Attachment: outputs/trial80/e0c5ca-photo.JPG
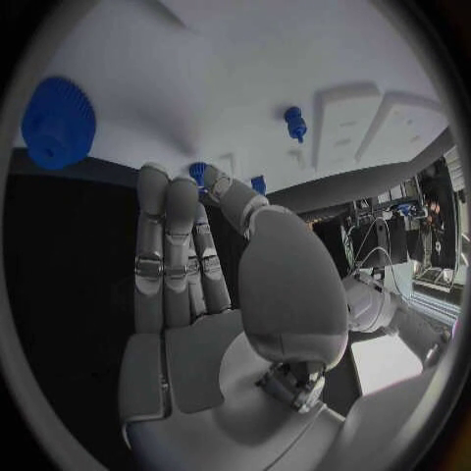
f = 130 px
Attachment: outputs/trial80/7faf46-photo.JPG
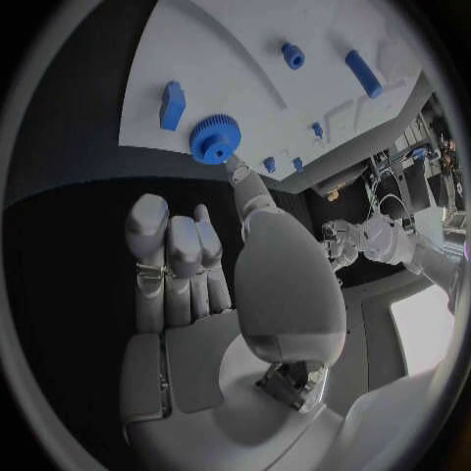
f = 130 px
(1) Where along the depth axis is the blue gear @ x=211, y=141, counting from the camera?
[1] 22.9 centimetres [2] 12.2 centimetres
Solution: 2
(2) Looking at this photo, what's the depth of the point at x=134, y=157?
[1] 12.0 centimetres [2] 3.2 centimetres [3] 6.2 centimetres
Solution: 1
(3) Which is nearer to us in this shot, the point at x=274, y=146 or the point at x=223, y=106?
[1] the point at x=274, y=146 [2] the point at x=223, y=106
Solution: 2
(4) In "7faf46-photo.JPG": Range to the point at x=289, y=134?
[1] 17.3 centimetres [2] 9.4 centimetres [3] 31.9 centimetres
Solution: 1
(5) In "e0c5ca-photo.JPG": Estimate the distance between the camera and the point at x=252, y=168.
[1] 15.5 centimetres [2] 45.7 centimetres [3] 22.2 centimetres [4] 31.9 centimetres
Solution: 1
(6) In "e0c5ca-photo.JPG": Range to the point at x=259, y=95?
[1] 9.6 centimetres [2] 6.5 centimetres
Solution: 2
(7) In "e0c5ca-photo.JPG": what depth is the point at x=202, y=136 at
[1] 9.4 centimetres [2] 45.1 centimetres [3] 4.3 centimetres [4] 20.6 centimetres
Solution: 1
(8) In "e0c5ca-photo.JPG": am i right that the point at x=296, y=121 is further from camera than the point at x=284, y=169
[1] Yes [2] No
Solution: 2
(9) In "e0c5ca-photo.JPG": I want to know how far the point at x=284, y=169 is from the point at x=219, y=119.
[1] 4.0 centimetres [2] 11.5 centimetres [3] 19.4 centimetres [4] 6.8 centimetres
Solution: 2
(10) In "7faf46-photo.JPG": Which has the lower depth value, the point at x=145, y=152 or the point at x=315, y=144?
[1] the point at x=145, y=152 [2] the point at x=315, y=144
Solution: 1
